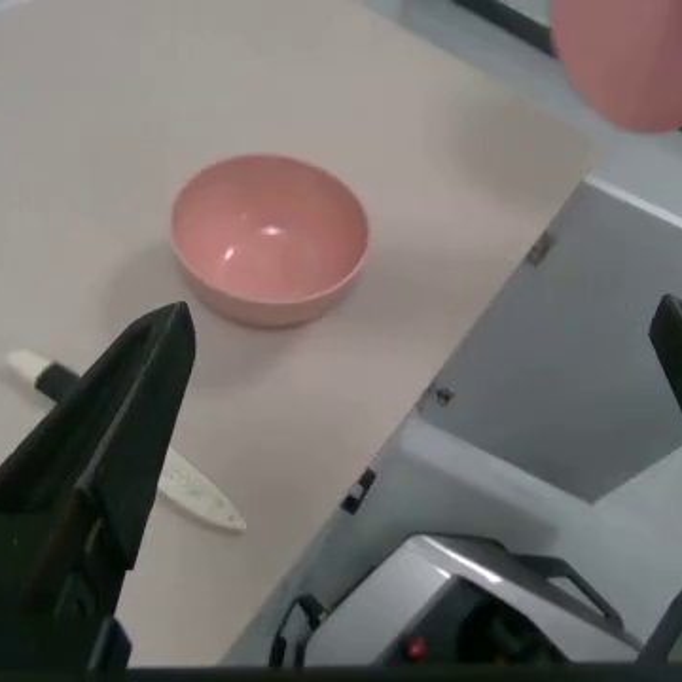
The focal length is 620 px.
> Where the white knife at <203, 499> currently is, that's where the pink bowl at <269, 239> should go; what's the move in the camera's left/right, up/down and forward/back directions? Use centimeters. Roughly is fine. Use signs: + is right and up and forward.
(-2, -18, -12)
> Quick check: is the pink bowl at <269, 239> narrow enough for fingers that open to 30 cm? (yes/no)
Yes.
